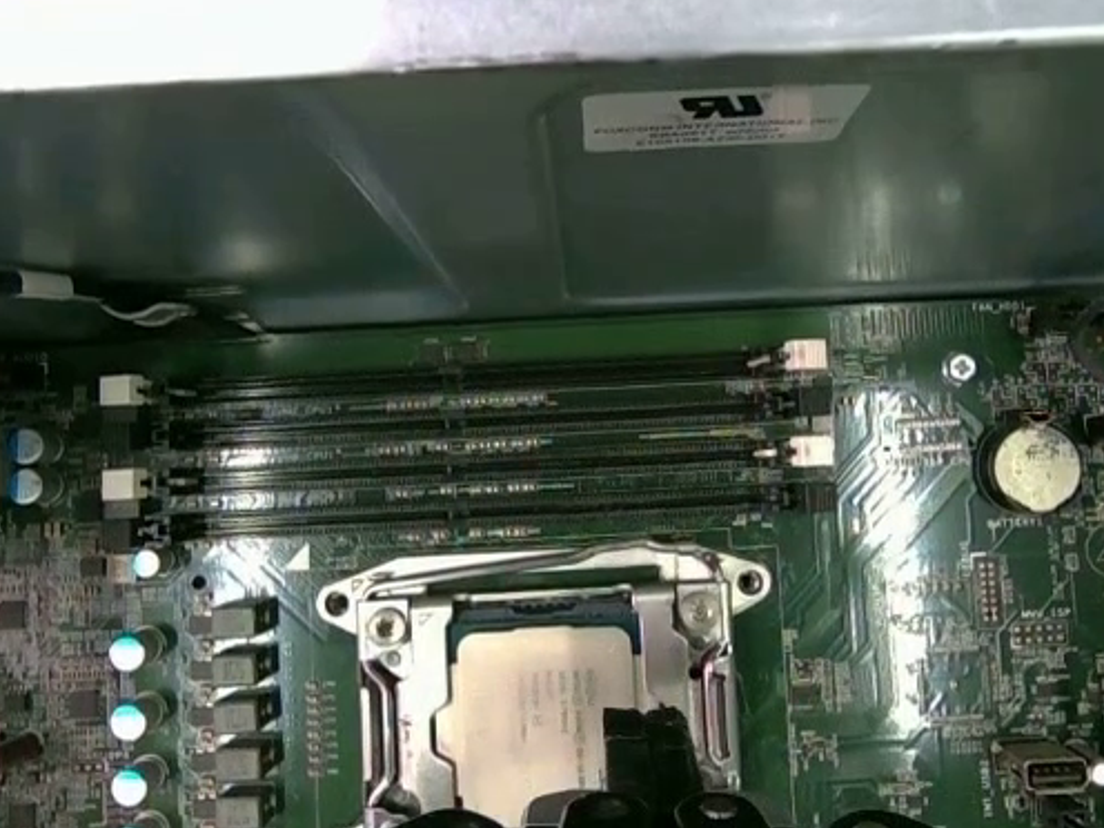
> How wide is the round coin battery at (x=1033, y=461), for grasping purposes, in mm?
It's about 23 mm across.
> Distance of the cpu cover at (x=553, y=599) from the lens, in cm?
Somewhere near 19.8 cm.
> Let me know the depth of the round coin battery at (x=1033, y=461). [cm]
Around 19.9 cm.
